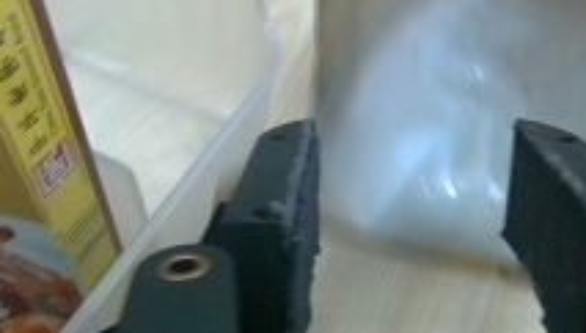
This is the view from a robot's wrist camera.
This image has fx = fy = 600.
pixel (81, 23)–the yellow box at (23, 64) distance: 151 mm
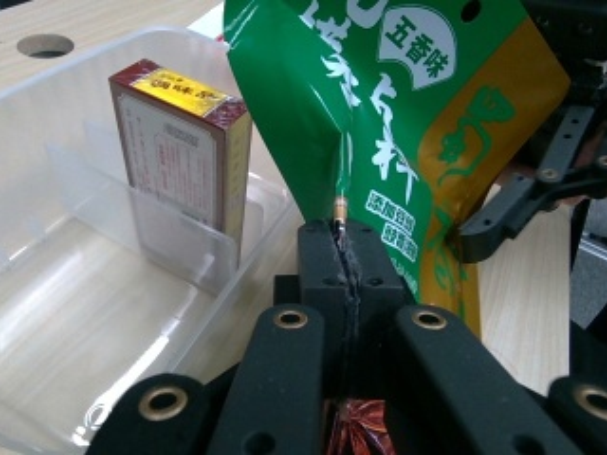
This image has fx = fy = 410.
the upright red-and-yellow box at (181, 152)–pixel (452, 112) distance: 113 mm
